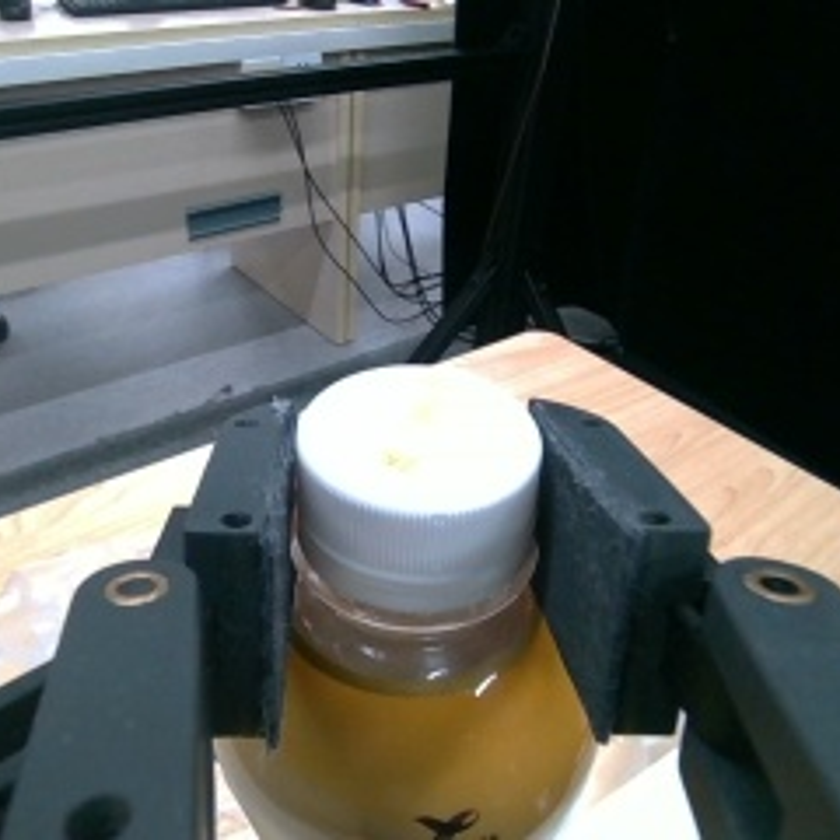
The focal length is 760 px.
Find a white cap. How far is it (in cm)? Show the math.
Pixel: (418, 439)
Opposite edges: (299, 488), (533, 488)
Apparent size = 533 - 299 = 234 px
Actual size ≈ 2.7 cm
Distance = focal length × actual size / apparent size = 760 × 2.7 / 234 = 8.8 cm
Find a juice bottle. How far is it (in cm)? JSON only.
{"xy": [439, 743], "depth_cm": 8.9}
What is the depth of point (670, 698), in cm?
7.7
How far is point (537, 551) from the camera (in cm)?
9.5
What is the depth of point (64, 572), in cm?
35.1
